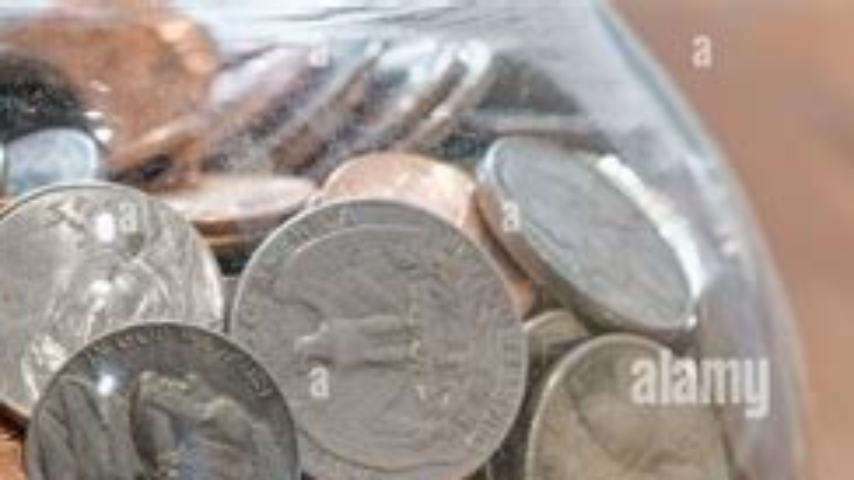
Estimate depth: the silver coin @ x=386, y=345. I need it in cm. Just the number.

31.0

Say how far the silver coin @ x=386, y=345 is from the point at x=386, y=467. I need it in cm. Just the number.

1.1

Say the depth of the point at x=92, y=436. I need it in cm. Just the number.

30.3

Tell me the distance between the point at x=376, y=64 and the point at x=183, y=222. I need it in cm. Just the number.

2.8

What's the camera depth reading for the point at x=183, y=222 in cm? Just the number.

30.9

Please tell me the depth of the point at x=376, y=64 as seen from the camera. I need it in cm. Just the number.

32.6

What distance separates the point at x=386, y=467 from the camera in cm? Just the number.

30.4

